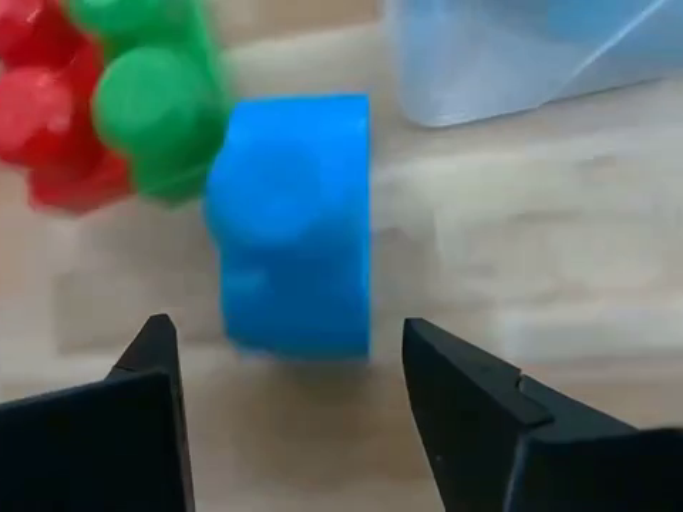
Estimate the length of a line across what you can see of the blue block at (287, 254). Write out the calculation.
Real size ≈ 5.8 cm
Edges: (287, 98), (287, 357)
Apparent size = 357 - 98 = 259 px
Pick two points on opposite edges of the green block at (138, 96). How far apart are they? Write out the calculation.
Real size ≈ 3.5 cm
Edges: (92, 108), (222, 75)
Apparent size = sqrt((222 - 92)^2 + (108 - 75)^2) = 134 px
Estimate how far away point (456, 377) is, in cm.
8.0
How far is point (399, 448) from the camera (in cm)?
12.5
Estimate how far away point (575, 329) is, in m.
0.121
